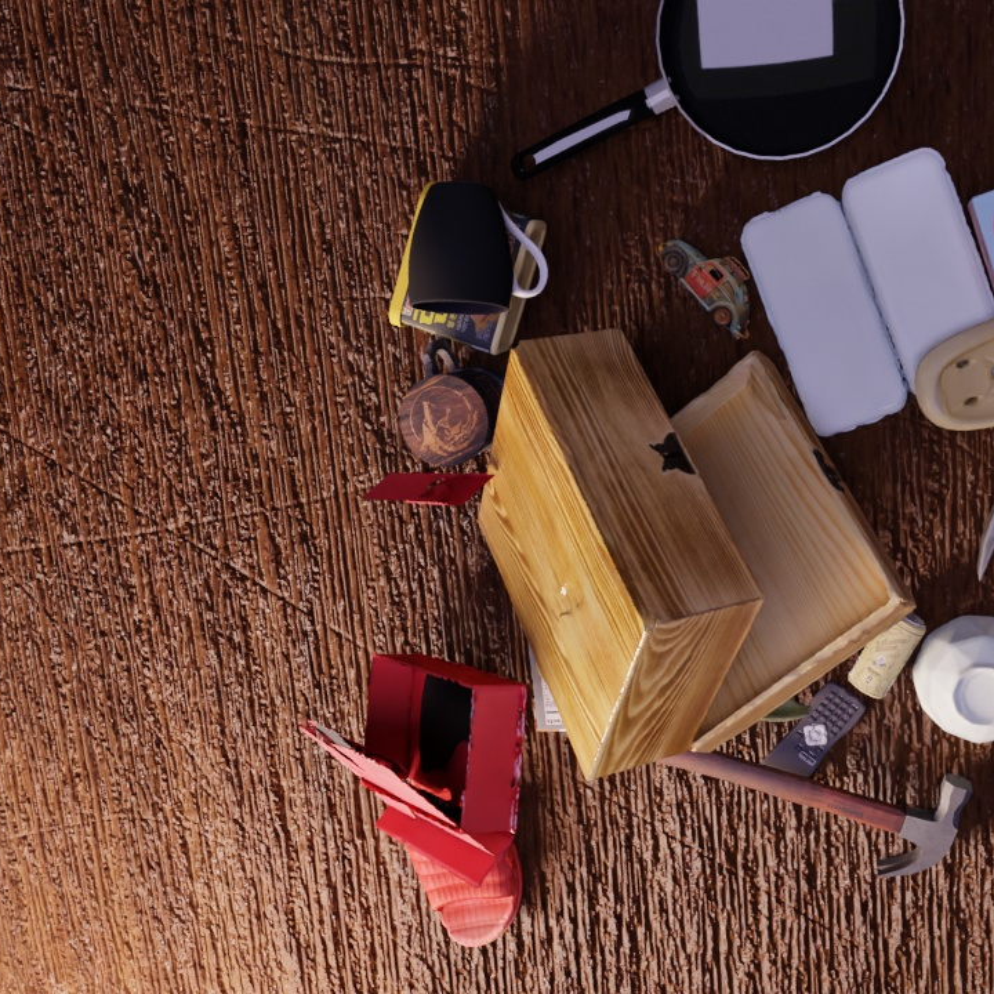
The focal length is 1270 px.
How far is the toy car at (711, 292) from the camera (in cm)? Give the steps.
Edge pixels: (662, 245), (747, 335)
Real span ≈ 10.8 cm
Span in pixels = √((747 − 662)² + (335 − 245)²) = 124 px
Distance = focal length × real span / span in pixels = 1270 × 10.8 / 124 = 110.6 cm
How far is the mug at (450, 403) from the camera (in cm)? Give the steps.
Edge pixels: (479, 368), (432, 467)
Real span ≈ 9.9 cm
Span in pixels = √((479 − 432)² + (467 − 368)²) = 110 px
Distance = focal length × real span / span in pixels = 1270 × 9.9 / 110 = 114.3 cm
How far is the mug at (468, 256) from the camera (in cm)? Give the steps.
Edge pixels: (407, 263), (547, 263)
Real span ≈ 11.7 cm
Span in pixels = 547 − 407 = 140 px
Distance = focal length × real span / span in pixels = 1270 × 11.7 / 140 = 106.1 cm
